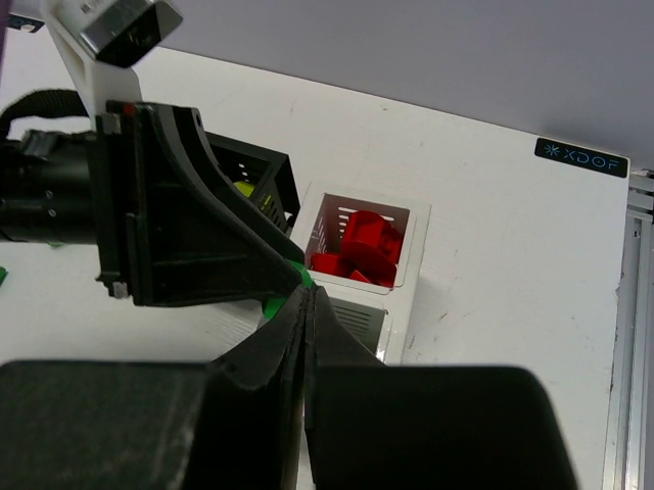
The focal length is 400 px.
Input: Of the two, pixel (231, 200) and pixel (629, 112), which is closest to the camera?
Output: pixel (231, 200)
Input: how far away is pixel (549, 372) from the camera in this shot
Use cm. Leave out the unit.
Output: 38.8
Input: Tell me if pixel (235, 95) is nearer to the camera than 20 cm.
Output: No
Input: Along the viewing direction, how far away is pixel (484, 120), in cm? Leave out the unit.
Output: 54.7
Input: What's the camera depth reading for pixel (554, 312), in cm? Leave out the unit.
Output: 41.5
